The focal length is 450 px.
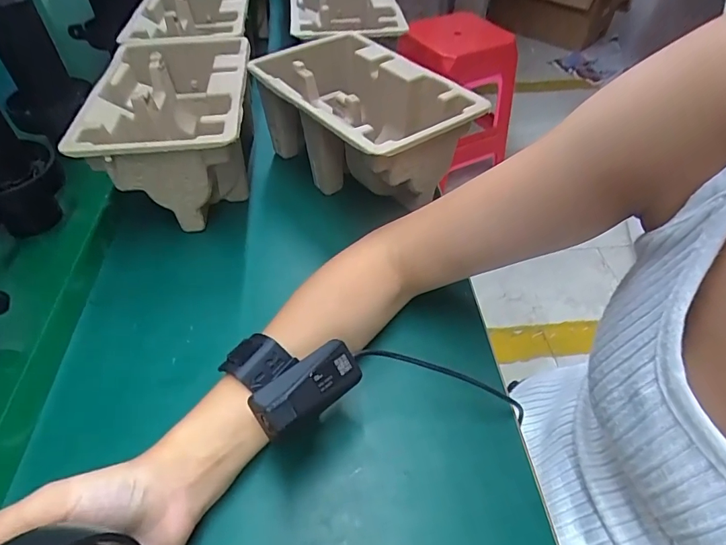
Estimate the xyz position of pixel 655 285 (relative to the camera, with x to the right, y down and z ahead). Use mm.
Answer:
(157, 7, 241)

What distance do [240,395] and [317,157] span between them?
0.903ft

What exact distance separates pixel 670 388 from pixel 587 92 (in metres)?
2.191

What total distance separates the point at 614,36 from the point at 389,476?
2.455 metres

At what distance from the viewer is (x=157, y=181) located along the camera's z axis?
39.6cm

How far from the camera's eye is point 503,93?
1.305 meters

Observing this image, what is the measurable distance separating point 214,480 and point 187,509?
0.020 m

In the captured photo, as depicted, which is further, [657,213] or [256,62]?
[256,62]

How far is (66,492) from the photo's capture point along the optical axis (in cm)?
22.0

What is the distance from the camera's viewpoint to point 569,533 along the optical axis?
0.334m

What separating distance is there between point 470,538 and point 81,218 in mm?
549

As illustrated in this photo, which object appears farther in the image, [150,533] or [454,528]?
[454,528]

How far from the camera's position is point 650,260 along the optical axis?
0.825ft

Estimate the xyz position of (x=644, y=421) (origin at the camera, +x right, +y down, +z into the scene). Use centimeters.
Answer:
(14.8, 7.8, 23.4)

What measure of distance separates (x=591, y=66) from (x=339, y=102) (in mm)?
2034

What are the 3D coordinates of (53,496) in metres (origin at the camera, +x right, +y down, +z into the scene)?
(-0.149, 0.108, 0.215)

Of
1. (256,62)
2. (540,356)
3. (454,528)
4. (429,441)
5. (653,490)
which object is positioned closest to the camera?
(653,490)

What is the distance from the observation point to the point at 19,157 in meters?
0.418

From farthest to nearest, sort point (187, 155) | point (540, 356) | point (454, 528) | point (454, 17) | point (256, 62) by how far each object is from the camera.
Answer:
1. point (454, 17)
2. point (540, 356)
3. point (256, 62)
4. point (187, 155)
5. point (454, 528)

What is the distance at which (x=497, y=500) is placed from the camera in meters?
0.294

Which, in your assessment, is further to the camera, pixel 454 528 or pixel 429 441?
pixel 429 441

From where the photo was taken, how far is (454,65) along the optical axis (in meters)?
1.212

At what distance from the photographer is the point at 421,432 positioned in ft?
1.069
